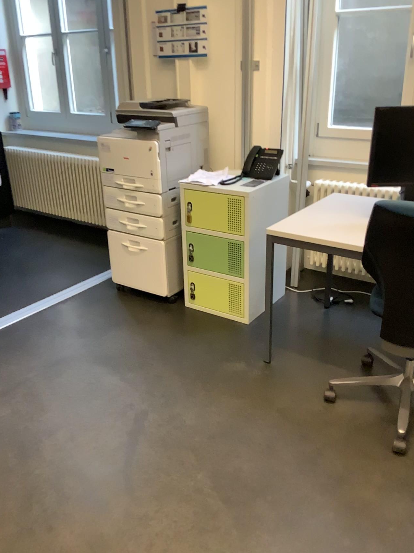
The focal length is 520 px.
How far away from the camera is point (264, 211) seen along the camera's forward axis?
2951mm

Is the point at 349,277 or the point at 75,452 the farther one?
the point at 349,277

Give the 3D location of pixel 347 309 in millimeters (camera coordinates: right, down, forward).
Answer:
(886, 204, 3280)

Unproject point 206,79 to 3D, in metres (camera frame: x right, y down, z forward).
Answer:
(0.00, -1.28, 3.34)

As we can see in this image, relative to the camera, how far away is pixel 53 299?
345 centimetres

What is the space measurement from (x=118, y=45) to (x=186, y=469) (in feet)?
9.70

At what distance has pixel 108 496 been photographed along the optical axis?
6.23 ft

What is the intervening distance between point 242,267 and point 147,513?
4.86ft

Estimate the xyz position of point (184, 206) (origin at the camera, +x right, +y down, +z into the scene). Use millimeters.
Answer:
(-138, -427, 3140)

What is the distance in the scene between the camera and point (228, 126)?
332 centimetres

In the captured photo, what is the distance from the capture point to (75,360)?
277 cm

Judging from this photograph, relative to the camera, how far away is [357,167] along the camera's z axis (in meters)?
3.42

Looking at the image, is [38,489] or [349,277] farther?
[349,277]

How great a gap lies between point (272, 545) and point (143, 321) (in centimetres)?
169

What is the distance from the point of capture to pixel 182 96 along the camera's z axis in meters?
3.51

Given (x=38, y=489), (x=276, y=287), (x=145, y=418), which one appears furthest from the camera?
(x=276, y=287)

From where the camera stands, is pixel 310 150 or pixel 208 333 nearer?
pixel 208 333

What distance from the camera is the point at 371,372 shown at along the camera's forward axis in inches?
98.3

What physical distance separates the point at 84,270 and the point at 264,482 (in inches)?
95.1

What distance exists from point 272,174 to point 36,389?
176 centimetres

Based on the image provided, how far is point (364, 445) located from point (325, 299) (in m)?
1.38

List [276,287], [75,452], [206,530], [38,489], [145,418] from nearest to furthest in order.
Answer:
[206,530], [38,489], [75,452], [145,418], [276,287]

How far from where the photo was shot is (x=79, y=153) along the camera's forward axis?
4597 millimetres
